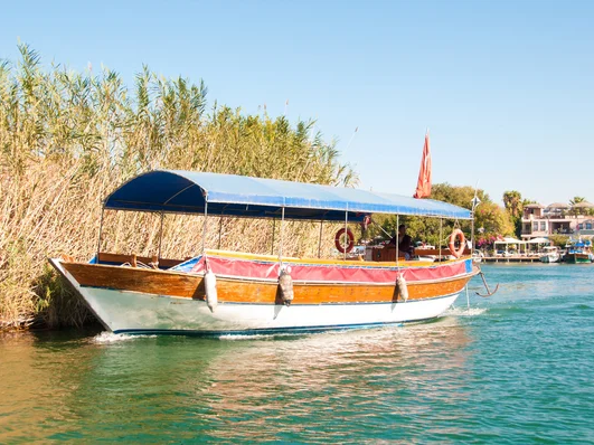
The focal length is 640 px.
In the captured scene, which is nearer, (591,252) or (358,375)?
(358,375)

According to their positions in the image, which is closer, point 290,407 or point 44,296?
point 290,407

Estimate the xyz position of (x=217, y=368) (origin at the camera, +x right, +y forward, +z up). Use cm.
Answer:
(-131, 1059, -241)

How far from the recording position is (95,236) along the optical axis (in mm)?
14691

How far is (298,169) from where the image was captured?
22502mm

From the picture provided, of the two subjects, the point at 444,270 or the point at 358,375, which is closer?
the point at 358,375

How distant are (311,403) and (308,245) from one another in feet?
41.7

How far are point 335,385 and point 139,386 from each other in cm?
291

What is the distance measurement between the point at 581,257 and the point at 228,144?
205 feet

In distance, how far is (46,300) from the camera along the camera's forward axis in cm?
1358

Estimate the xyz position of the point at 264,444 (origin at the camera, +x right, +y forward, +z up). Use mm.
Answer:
(-360, 7133, -2464)

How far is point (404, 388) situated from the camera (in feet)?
31.8

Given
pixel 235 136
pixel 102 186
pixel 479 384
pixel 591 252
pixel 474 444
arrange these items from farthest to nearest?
pixel 591 252, pixel 235 136, pixel 102 186, pixel 479 384, pixel 474 444

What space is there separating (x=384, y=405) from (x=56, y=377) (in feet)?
16.2

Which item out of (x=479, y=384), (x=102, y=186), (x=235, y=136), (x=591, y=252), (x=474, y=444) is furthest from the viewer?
(x=591, y=252)

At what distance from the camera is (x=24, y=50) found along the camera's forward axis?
14.2 meters

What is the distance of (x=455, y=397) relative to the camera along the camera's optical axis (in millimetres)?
9289

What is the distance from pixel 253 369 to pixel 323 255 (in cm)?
1212

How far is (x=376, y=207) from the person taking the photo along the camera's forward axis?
48.0 ft

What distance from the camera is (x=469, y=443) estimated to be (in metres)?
7.41

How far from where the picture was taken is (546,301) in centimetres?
2433

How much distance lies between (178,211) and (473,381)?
785 centimetres

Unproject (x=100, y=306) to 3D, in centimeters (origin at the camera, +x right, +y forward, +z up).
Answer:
(-374, 1216, -160)
